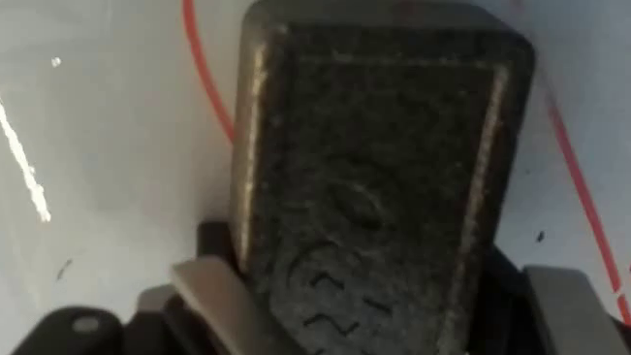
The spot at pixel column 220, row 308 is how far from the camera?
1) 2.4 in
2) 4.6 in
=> 2
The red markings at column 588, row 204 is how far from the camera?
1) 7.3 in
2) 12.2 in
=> 1
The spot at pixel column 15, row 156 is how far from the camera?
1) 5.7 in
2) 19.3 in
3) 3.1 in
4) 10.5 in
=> 1
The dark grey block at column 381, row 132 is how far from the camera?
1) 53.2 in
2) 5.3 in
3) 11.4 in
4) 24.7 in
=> 2
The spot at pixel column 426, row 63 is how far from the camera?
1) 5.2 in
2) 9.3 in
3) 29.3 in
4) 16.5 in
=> 1
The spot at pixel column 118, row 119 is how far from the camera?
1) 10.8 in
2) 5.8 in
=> 2
